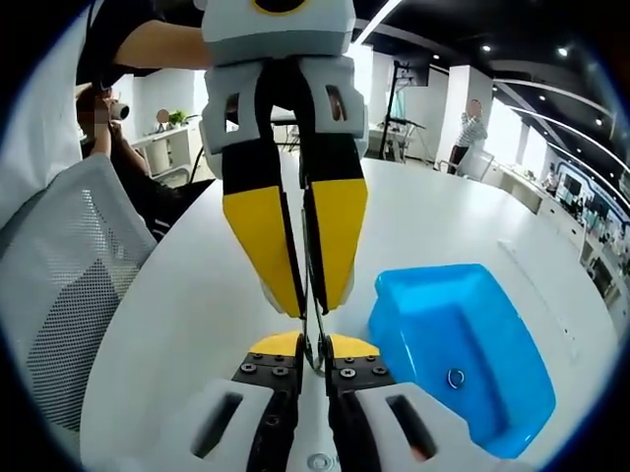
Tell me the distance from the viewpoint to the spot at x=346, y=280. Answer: 2.8 in
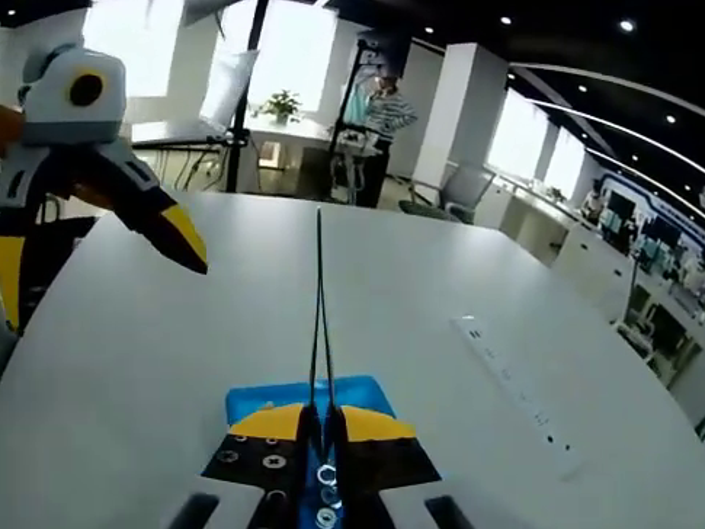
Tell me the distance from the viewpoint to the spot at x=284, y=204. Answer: 27.0 in
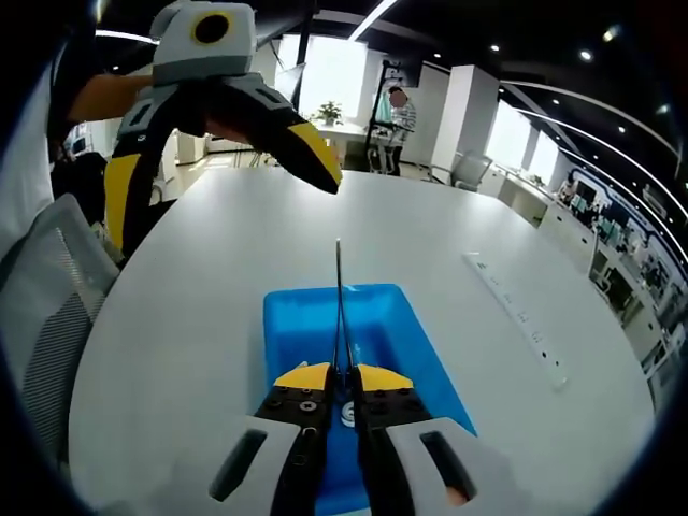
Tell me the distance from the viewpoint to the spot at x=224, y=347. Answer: 7.1 in
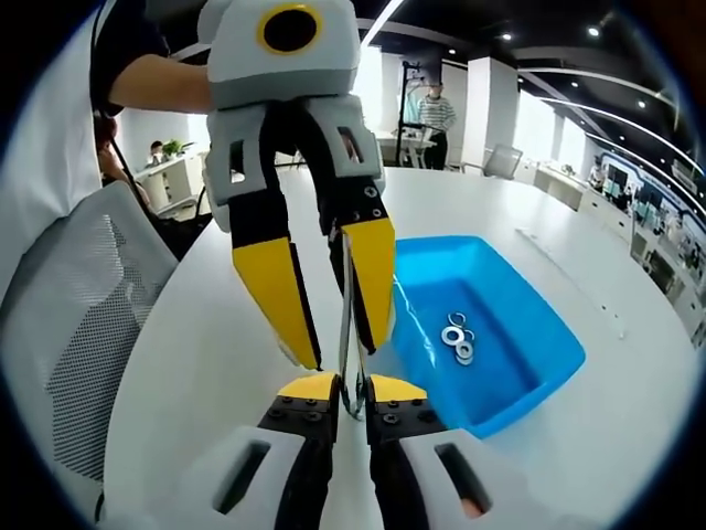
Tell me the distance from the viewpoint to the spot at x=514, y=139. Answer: 124.3 in
